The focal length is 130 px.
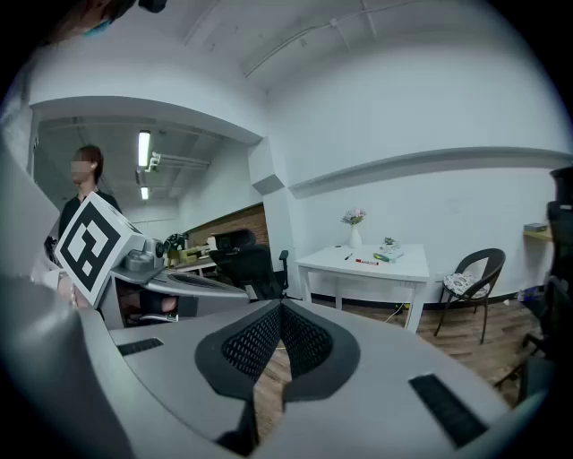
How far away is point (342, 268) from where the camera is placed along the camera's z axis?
66.9cm

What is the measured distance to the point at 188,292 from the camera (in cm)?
9.3

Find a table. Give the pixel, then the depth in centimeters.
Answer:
[394, 268], 52.0 centimeters

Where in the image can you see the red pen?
(365,261)

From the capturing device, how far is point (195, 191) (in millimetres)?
3276

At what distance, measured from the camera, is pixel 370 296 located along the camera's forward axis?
116.0 centimetres

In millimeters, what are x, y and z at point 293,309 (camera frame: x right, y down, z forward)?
(8, 55, 89)

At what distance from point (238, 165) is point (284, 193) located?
114.7 cm

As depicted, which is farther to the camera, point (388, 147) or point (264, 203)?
point (264, 203)

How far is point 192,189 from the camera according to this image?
3.400 metres

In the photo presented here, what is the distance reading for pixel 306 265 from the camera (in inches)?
34.10

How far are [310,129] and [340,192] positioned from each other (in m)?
0.760

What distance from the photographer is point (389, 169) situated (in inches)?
38.78

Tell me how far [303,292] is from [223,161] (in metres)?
2.623

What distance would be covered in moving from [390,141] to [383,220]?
2.312ft

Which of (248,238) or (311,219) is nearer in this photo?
(248,238)

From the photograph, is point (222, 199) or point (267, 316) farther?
point (222, 199)

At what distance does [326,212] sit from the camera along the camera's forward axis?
55.62 inches

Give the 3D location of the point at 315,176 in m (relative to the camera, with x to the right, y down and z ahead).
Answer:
(0.333, -0.563, 1.281)
